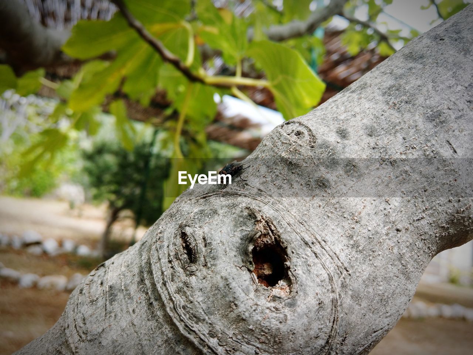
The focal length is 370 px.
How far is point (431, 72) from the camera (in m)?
0.218
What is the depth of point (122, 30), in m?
0.433
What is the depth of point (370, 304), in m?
0.199
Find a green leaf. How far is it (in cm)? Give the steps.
Location: (287, 77)
Edges: (260, 40), (310, 108)
Size in the image = sqrt((310 - 260)^2 + (108 - 40)^2) = 84 px
True size ≈ 9.0 cm
Depth = focal length * true size / size in the image = 370 * 9.0 / 84 = 39.6 cm
